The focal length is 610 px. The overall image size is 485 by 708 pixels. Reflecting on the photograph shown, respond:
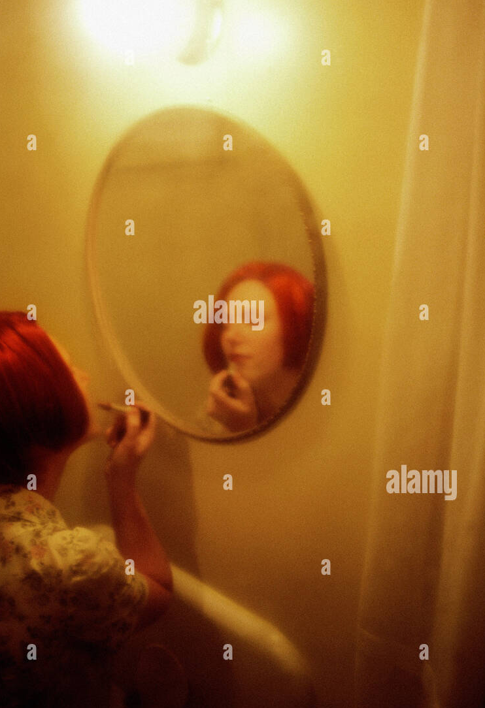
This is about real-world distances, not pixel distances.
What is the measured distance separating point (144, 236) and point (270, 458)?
43 centimetres

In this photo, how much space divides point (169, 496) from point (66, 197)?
562 millimetres

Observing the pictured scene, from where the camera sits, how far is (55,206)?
108cm

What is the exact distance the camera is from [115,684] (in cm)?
109

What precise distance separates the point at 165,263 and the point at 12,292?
1.02 feet

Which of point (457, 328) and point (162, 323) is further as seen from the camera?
point (162, 323)

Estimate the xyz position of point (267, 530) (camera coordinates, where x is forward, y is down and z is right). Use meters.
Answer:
(1.05, 0.30, 0.04)

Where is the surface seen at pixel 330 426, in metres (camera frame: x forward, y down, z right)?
(0.99, 0.12, 0.14)

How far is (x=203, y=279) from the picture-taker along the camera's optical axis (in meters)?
1.01

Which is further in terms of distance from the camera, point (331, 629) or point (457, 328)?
point (331, 629)

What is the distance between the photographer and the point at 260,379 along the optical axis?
0.98 metres

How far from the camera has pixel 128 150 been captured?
39.9 inches

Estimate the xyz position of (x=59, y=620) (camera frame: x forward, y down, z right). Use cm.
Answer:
(79, 34, -24)

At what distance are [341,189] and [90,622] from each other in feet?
2.35

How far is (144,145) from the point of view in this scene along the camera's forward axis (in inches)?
39.5

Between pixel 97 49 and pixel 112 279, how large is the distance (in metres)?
0.39

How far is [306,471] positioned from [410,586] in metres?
0.23

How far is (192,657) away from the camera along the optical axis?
1068mm

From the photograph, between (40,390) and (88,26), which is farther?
(88,26)

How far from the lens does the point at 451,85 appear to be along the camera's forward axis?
818 mm

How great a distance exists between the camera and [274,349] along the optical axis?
970mm
